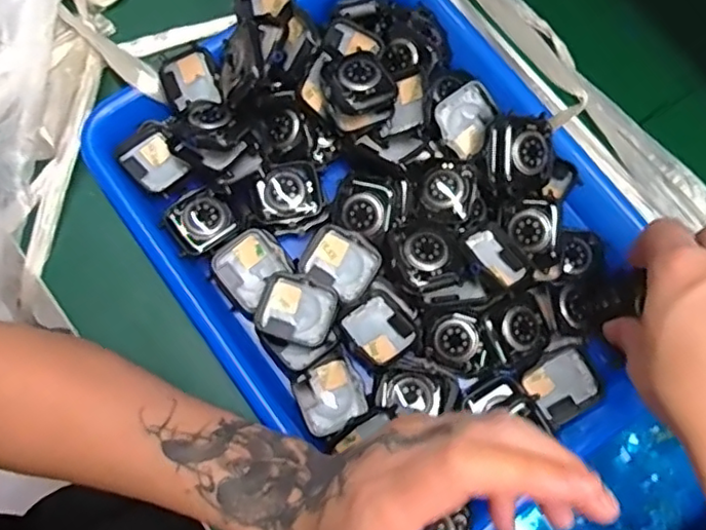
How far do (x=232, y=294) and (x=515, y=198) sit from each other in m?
0.178

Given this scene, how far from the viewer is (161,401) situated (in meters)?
0.317

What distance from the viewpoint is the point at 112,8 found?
43.2cm

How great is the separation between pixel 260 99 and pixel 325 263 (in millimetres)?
107

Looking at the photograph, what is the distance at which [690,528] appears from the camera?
0.357 metres

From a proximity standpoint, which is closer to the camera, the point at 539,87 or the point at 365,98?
the point at 365,98

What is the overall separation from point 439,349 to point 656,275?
12.1cm

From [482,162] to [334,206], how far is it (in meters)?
0.094

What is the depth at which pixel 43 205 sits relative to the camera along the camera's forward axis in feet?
1.253

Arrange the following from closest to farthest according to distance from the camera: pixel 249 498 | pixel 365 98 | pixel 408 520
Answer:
pixel 408 520 < pixel 249 498 < pixel 365 98

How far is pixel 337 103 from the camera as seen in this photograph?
0.368 meters

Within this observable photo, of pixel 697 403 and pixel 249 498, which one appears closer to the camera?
pixel 697 403

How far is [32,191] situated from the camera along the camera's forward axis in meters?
0.382

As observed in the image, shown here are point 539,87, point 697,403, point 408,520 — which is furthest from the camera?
point 539,87

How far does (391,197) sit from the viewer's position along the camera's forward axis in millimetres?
371

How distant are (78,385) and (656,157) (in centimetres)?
37.2

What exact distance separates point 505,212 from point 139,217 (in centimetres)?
21.9

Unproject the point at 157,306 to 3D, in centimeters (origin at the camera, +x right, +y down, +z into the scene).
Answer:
(-12.4, 2.6, 39.5)

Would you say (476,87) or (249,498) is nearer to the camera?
(249,498)

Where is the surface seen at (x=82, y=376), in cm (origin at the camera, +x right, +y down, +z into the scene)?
(-14.1, 5.8, 32.3)

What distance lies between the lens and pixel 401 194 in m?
0.377

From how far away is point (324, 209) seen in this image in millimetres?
379

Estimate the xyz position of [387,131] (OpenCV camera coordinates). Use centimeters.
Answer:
(2.0, -7.9, 37.4)
